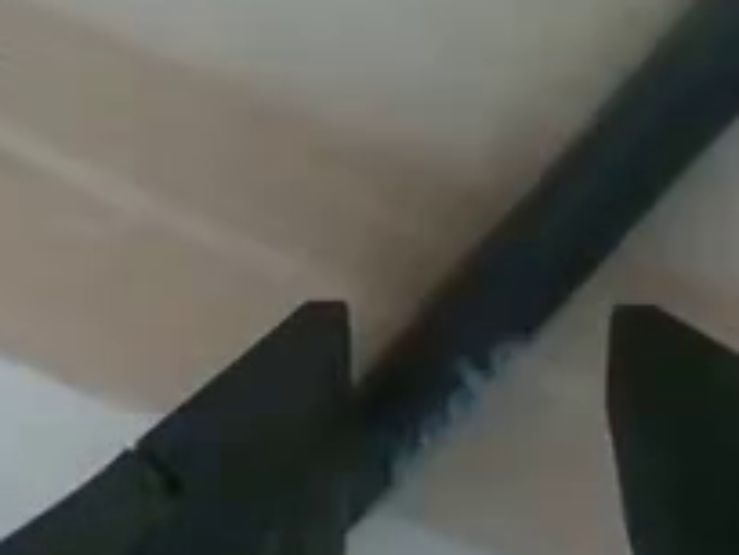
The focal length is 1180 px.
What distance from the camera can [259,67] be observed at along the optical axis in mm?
114

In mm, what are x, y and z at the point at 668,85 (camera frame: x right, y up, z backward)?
(28, 18, -108)

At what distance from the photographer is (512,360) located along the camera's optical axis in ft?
0.39

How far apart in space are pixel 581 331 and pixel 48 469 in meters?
0.06

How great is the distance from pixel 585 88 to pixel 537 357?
0.03 metres

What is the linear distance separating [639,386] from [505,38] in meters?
0.04

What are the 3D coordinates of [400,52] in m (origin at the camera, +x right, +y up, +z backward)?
(0.003, 0.022, -0.112)

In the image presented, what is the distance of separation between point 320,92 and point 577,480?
0.157ft

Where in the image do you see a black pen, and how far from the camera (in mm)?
(693, 88), 107 mm

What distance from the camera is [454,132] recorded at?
114mm

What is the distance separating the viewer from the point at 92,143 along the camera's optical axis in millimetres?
118

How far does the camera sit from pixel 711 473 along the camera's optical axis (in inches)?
3.26

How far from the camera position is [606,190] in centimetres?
11.1

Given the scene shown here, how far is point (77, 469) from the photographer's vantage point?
0.13 metres

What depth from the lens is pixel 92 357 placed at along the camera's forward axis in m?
0.12
